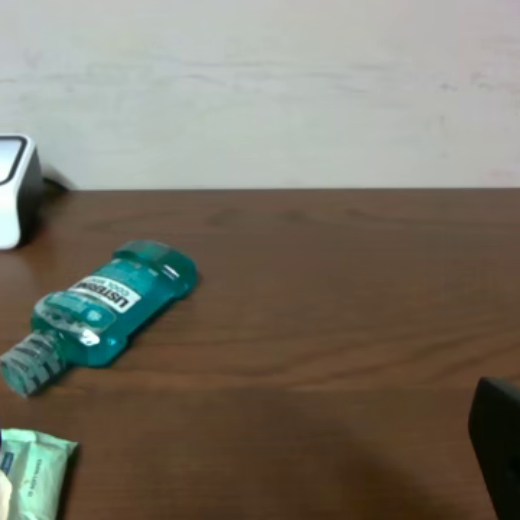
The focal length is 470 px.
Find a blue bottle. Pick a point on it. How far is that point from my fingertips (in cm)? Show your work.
Where the fingertips would meet: at (221, 429), depth ≈ 9.5 cm
Blue bottle: at (87, 317), depth ≈ 33.4 cm
Ahead = object depth - fingertip depth = 33.4 - 9.5 = 23.9 cm
Right of the fingertips ≈ -9.6 cm
Down from the fingertips ≈ 0.8 cm
Distance = √(ahead² + right² + down²) = √(23.9² + (-9.6)² + 0.8²) = 25.8 cm
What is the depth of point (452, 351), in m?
0.36
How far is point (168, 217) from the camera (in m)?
0.55
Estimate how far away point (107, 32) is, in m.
0.52
